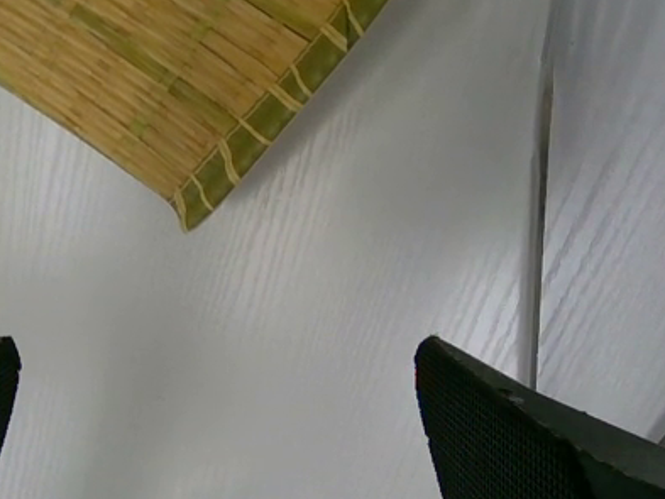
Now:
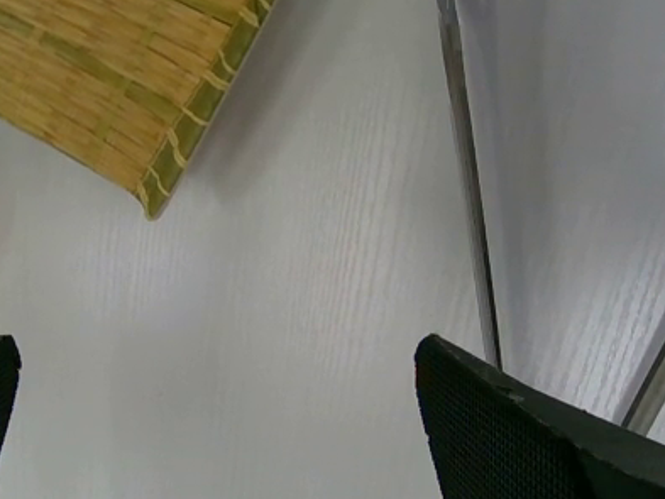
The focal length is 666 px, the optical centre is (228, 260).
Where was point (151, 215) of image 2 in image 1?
[188, 227]
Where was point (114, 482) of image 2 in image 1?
[93, 476]
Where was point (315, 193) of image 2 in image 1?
[359, 219]
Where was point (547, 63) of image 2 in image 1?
[623, 129]
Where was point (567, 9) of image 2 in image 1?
[655, 79]
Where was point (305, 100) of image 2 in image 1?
[363, 123]
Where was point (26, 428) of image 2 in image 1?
out of view
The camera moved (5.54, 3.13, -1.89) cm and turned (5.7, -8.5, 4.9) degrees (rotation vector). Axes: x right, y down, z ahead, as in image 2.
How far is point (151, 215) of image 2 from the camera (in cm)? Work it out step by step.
Match in image 1: (188, 227)
Lens distortion: small
Corrected for the turn = (188, 227) rotated by (-5.7, 8.5, -4.9) degrees = (287, 293)
Disparity in x = 287 - 151 = 136 px
Pixels from centre = 287 - 228 = 59 px
Depth = (focal length * move right - pixels from centre * move ahead) / disparity = (666 * 5.54 - 59 * (-1.89)) / 136 = (3689.64 - (-111.51)) / 136 = 3801.15 / 136 = 27.9 cm
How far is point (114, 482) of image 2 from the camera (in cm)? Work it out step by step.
Match in image 1: (93, 476)
Lens distortion: small
Corrected for the turn = (93, 476) rotated by (-5.7, 8.5, -4.9) degrees = (212, 554)
Disparity in x = 212 - 114 = 98 px
Pixels from centre = 212 - 228 = -16 px
Depth = (focal length * move right - pixels from centre * move ahead) / disparity = (666 * 5.54 - (-16) * (-1.89)) / 98 = (3689.64 - 30.24) / 98 = 3659.4 / 98 = 37.3 cm
